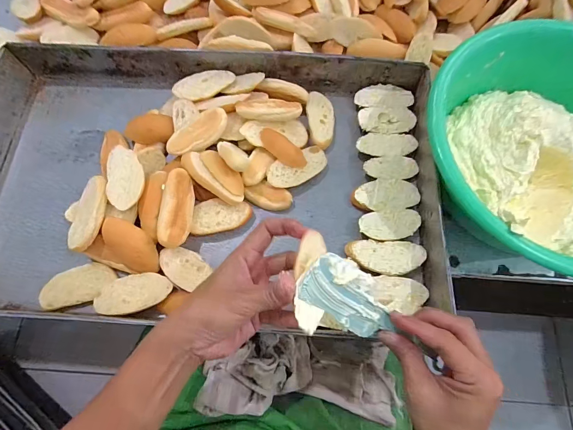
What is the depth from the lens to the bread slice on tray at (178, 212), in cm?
40.4
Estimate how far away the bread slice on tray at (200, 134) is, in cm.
43.4
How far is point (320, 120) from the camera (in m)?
0.463
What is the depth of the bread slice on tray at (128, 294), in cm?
38.5
